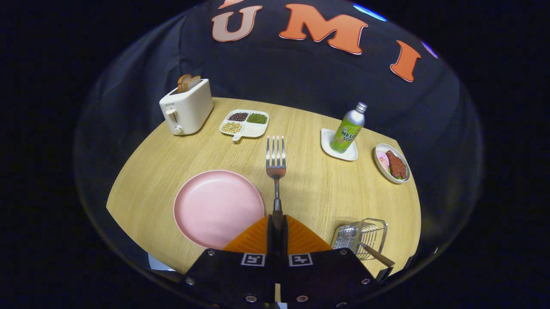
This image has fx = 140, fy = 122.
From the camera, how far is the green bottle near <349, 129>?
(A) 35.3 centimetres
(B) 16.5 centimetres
A
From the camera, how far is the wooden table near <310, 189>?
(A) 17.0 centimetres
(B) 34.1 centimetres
B
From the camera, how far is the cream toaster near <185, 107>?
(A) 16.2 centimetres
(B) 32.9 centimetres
B
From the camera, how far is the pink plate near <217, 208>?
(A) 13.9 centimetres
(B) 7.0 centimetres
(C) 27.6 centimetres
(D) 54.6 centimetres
C
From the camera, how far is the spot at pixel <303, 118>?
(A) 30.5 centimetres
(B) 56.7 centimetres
B
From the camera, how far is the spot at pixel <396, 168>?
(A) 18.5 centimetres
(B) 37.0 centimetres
B
